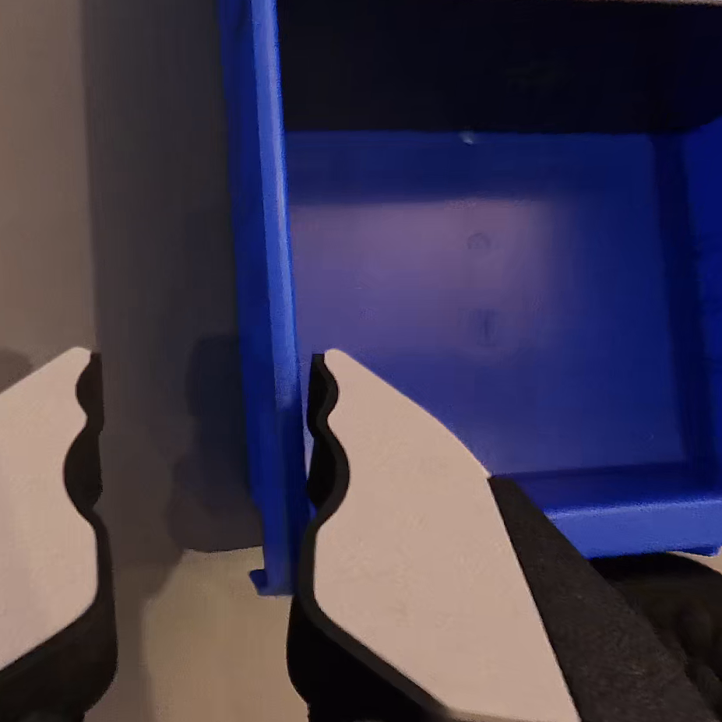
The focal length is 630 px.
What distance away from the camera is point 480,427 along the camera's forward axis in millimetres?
246

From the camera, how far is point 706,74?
242 millimetres

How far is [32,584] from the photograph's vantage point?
0.066 m

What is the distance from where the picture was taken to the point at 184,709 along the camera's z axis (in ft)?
0.637

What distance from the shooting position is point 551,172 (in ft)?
0.884

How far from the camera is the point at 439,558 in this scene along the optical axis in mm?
82

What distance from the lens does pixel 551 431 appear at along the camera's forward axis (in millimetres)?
256

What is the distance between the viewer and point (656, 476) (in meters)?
0.263

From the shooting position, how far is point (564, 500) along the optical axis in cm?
21.3
